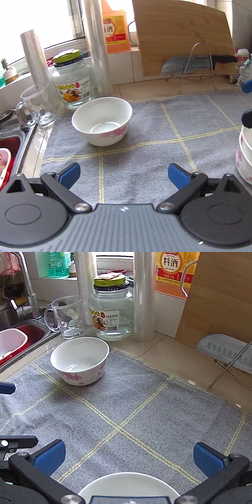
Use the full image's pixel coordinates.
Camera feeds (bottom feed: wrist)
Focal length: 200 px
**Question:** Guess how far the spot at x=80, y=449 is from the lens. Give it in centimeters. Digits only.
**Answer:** 26.8

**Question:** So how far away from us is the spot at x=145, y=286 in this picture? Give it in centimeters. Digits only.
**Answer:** 38.9

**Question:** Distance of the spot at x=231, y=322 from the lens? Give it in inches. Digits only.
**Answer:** 11.7

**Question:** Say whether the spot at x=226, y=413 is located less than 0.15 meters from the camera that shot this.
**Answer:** no

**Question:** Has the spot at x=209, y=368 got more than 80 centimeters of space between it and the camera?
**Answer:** no

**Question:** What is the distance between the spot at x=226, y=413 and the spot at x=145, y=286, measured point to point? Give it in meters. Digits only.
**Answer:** 0.297

